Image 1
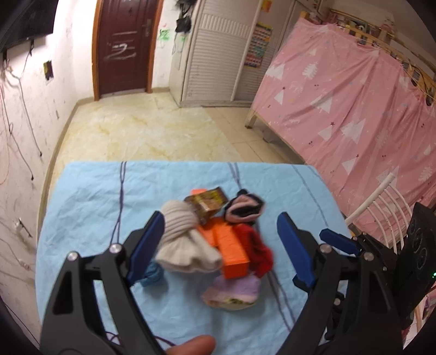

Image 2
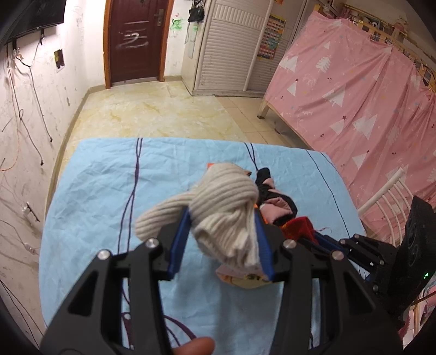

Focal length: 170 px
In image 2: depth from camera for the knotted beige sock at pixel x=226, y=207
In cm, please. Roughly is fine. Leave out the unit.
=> 10
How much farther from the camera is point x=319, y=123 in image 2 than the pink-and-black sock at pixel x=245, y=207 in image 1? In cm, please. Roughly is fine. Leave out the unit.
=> 109
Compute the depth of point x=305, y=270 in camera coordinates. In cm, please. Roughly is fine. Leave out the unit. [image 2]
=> 6
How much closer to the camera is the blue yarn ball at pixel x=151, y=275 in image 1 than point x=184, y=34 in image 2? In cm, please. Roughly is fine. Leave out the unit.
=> 155
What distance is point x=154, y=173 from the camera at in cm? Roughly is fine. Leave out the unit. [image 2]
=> 24
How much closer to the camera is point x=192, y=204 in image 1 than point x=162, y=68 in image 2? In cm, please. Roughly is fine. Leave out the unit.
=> 179
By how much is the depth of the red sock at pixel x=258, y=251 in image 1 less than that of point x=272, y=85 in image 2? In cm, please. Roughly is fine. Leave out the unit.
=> 147
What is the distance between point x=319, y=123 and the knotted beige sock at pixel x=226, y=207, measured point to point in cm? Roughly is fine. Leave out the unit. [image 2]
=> 153
